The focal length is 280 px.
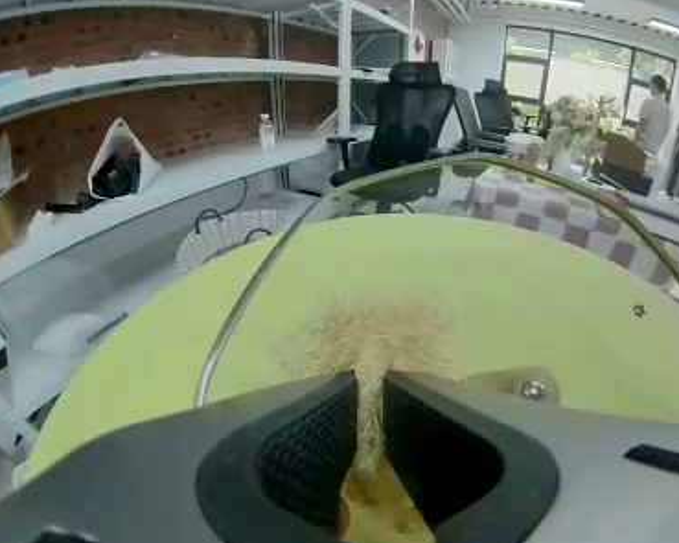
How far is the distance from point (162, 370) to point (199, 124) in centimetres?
171.8

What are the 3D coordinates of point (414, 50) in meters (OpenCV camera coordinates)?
(0.680, -2.056, 2.049)

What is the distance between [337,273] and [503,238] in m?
0.231

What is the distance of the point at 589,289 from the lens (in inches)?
9.32

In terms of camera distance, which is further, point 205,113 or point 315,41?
point 315,41

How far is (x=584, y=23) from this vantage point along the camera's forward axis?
8.642 ft

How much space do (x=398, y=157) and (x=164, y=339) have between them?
5.496ft

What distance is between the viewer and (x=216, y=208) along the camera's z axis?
66.06 inches

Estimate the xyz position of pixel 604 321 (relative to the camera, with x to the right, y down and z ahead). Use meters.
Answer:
(0.252, 0.057, 0.202)

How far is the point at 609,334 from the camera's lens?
18.9cm

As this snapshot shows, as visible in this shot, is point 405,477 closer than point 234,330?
Yes

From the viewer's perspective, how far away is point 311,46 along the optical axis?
1.823 meters

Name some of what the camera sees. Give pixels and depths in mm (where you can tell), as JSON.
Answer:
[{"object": "scrubber", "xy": [370, 339]}, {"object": "lid", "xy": [586, 256], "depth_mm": 286}]

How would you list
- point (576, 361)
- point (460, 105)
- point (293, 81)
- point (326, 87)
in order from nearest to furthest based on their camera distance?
point (576, 361)
point (460, 105)
point (293, 81)
point (326, 87)

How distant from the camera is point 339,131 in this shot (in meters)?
1.595

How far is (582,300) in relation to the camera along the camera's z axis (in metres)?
0.227

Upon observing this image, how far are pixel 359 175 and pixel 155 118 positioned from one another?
1174mm

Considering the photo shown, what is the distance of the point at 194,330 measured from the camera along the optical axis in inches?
8.63
